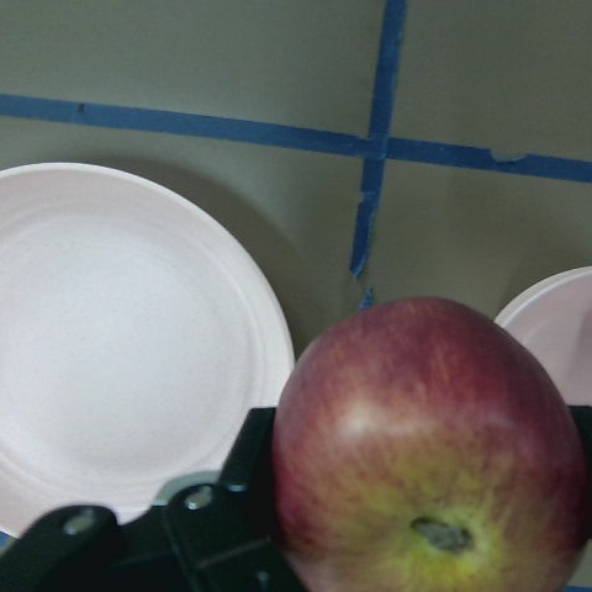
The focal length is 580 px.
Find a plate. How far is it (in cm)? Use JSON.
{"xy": [130, 329], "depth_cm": 28.9}
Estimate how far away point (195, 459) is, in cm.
30.5
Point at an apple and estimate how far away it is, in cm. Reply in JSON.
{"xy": [429, 463], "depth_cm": 11.1}
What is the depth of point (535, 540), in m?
0.11
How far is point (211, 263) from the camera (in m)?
0.28
